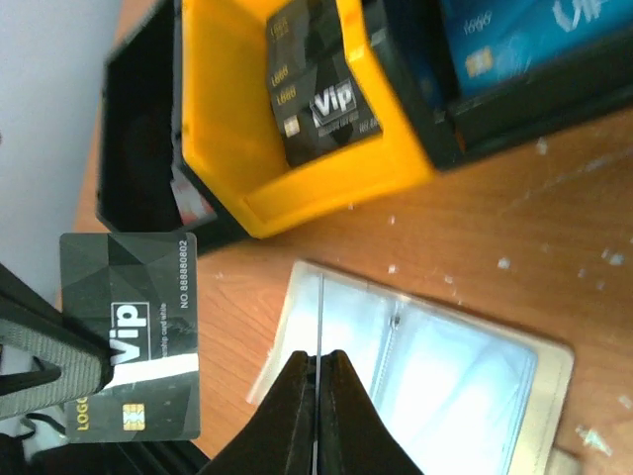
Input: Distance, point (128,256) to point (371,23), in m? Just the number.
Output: 0.130
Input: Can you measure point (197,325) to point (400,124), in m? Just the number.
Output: 0.117
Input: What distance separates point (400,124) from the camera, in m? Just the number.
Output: 0.162
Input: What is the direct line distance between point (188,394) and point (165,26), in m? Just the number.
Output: 0.265
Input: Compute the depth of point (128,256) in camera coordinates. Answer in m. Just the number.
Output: 0.152
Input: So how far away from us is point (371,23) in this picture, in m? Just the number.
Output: 0.146
